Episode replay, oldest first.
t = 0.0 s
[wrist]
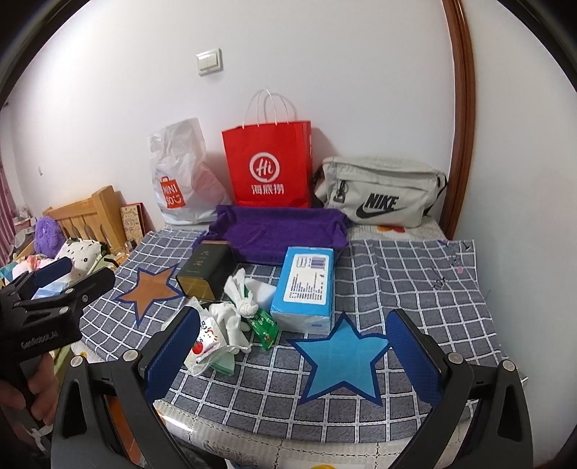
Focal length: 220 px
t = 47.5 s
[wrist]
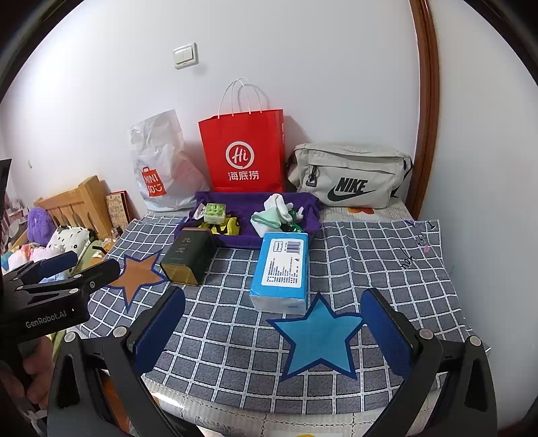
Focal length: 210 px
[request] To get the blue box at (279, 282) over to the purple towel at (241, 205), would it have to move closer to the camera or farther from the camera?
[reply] farther
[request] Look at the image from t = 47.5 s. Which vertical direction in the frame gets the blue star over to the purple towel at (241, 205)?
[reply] up
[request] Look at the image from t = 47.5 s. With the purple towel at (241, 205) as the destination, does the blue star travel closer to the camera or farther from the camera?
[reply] farther
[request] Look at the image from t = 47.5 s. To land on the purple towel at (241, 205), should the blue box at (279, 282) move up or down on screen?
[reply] up
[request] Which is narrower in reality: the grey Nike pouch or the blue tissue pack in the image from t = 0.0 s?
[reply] the blue tissue pack
